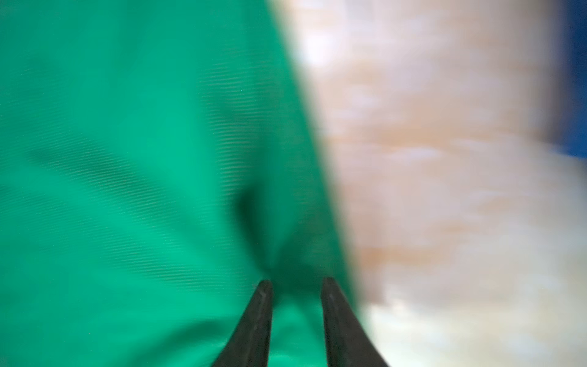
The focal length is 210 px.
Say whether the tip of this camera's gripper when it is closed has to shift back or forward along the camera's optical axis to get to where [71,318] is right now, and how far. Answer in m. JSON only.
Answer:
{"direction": "forward", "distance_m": 0.020}

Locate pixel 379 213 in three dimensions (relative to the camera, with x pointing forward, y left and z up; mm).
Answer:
(94, -38, -15)

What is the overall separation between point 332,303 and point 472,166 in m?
0.08

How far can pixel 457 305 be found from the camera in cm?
9.3

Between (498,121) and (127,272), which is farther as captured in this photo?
(127,272)

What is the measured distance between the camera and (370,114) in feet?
0.30

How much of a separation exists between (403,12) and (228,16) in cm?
7.3

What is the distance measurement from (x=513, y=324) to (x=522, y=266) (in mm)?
25

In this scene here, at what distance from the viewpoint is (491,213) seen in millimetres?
87

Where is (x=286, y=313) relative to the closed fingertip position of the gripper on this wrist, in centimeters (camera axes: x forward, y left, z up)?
(1.1, 0.4, -1.4)

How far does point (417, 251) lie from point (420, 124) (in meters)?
0.05

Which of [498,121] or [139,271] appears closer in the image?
[498,121]

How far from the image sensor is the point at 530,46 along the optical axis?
7.9cm

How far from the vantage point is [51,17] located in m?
0.10

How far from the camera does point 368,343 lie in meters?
0.06

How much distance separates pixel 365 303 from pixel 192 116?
114 mm

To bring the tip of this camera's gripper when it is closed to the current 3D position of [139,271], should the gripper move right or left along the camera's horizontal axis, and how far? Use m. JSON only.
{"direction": "left", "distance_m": 0.079}

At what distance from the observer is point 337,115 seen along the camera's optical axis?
0.09m

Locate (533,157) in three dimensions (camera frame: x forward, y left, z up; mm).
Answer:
(82, -95, 8)

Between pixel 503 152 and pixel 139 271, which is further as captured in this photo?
pixel 139 271

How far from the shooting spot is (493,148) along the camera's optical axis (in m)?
0.08

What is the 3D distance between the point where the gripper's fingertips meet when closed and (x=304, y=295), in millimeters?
11

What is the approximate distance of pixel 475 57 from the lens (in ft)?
0.27

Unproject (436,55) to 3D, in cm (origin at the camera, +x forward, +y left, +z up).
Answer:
(8.4, -5.7, 4.7)

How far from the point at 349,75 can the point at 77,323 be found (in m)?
0.19
